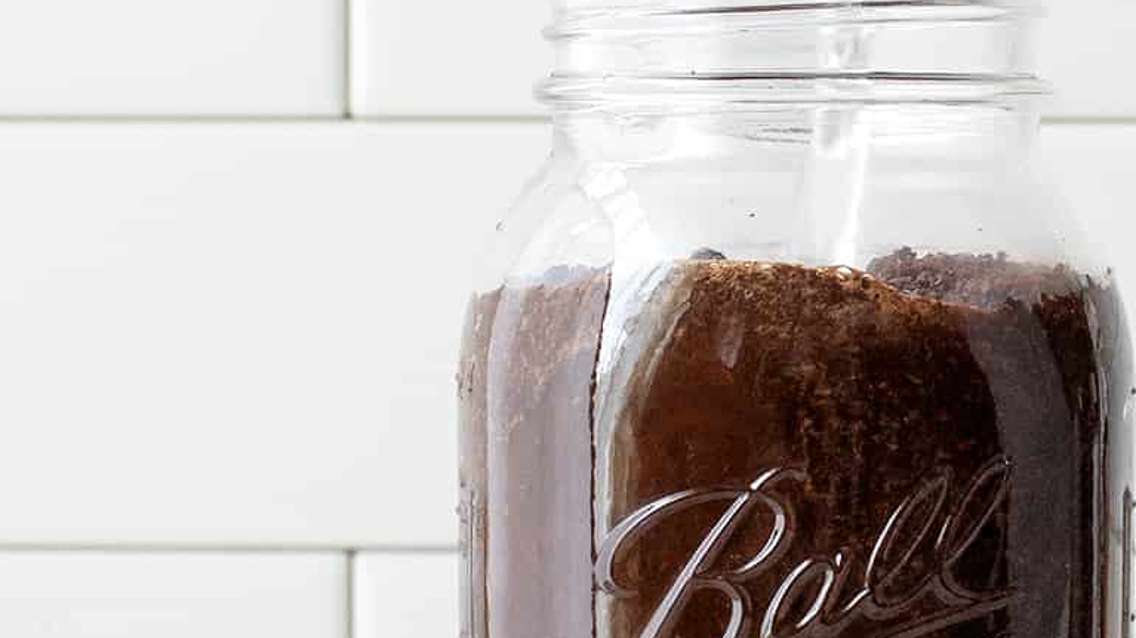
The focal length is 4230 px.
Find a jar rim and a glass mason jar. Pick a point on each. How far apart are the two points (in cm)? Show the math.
Jar rim: pixel (790, 30), depth ~ 58.1 cm
Glass mason jar: pixel (794, 629), depth ~ 56.1 cm
Offset across the image ~ 8.1 cm
Depth offset = 58.1 - 56.1 = 2.0 cm
Distance = sqrt(offset across the image**2 + depth offset**2) = sqrt(8.1**2 + 2.0**2) = 8.3 cm
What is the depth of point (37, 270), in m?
0.81
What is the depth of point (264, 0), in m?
0.81
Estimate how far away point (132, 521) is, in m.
0.81
